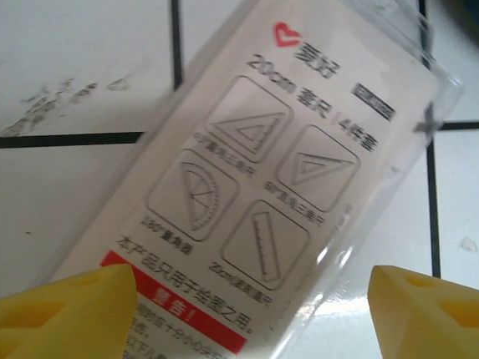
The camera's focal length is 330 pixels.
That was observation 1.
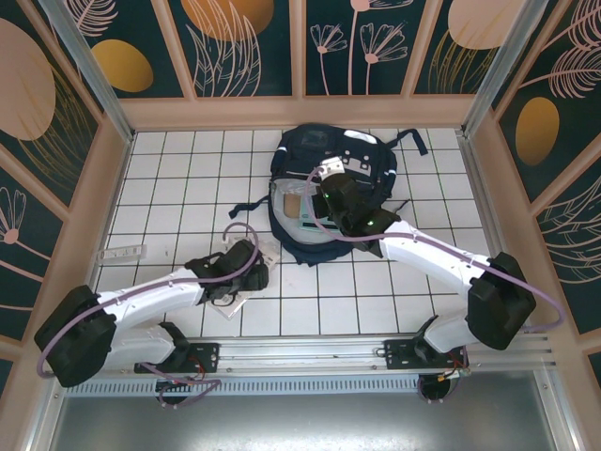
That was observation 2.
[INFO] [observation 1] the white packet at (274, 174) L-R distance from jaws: 0.8 cm right
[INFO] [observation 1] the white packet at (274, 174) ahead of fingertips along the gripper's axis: 3.8 cm
